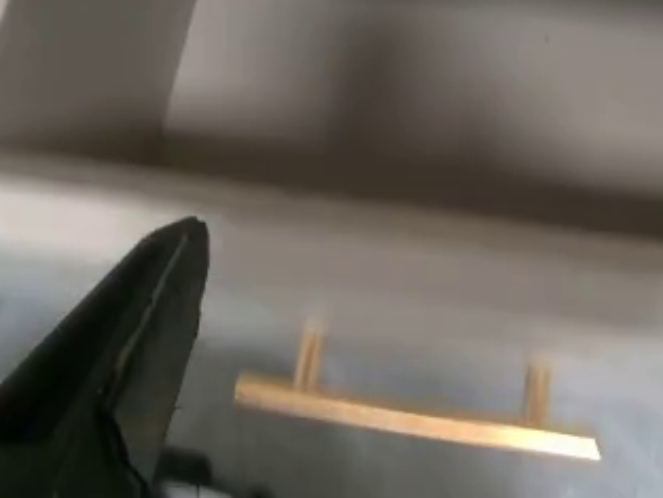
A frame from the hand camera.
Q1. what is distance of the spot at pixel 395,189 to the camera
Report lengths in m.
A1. Around 0.376 m.

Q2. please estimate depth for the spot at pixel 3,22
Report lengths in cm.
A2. Around 26.2 cm.

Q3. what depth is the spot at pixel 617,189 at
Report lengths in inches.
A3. Around 14.0 in.

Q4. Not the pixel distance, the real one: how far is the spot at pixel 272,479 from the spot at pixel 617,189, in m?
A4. Around 0.466 m.

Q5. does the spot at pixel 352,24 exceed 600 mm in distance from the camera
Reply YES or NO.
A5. NO.

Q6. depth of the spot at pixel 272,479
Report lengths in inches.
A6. Around 26.9 in.

